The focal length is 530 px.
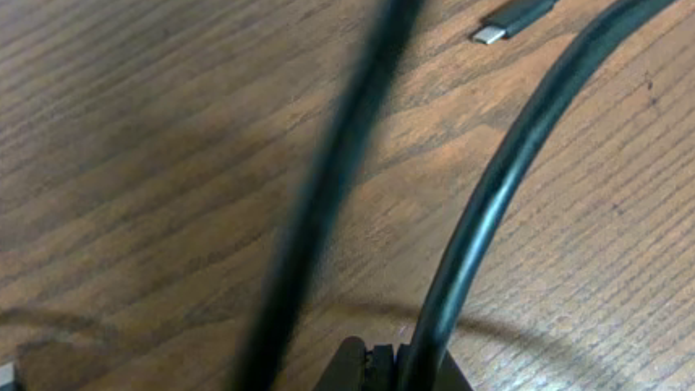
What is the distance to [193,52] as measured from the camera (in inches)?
7.20

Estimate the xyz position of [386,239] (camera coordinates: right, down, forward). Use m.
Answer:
(0.013, 0.014, 0.165)

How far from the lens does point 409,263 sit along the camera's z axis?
16.2 centimetres

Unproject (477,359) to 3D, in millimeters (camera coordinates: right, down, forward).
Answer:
(39, 49, 155)

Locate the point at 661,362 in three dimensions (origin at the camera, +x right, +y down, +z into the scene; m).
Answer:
(0.094, 0.050, 0.149)

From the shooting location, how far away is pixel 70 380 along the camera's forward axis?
0.165m

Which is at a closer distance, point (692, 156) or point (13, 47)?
point (692, 156)

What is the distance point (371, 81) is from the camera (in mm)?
175

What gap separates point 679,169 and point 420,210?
85 mm

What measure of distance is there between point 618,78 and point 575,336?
0.086m

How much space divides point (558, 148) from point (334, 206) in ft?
0.245

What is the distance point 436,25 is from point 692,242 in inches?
4.28

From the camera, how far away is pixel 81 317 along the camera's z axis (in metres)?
0.168

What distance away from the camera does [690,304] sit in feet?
0.498

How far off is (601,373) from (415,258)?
2.55 inches

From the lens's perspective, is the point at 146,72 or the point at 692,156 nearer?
the point at 692,156

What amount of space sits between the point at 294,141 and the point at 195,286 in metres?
0.054

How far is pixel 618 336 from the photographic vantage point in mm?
152

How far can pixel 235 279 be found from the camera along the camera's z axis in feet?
0.545

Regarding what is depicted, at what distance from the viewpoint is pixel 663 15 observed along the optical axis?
6.70 inches

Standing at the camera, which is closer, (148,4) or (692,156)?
(692,156)
